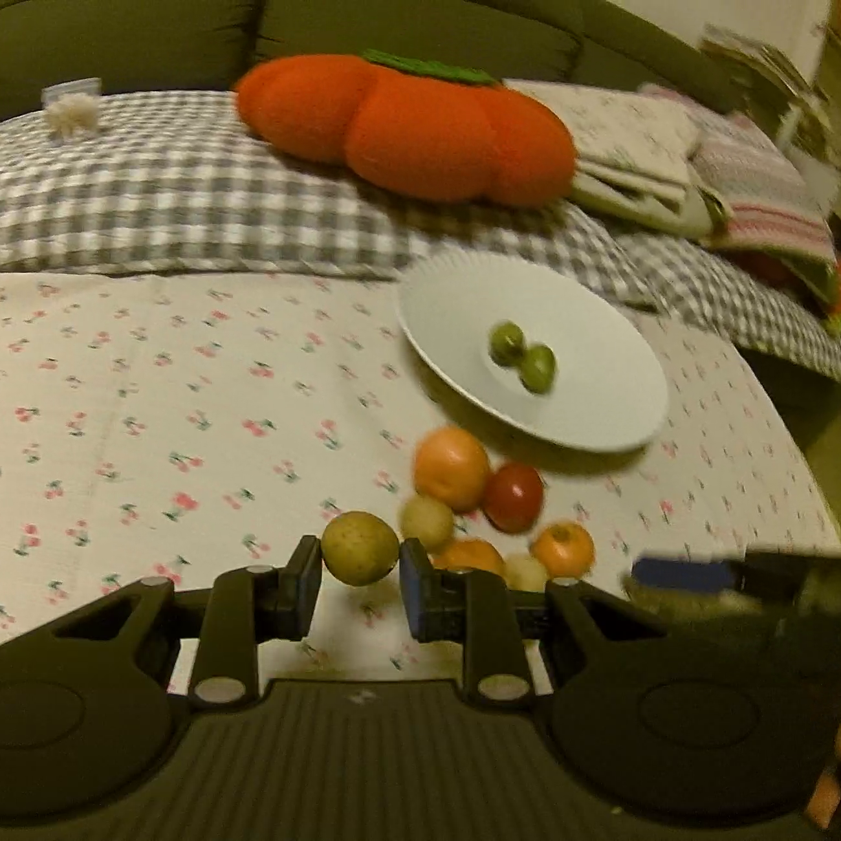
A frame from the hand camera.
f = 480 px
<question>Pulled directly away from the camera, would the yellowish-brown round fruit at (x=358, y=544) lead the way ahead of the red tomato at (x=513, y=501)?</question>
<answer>no</answer>
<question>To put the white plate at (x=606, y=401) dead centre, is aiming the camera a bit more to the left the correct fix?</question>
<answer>no</answer>
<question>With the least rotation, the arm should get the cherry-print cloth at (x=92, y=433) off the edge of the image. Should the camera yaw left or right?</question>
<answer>right</answer>
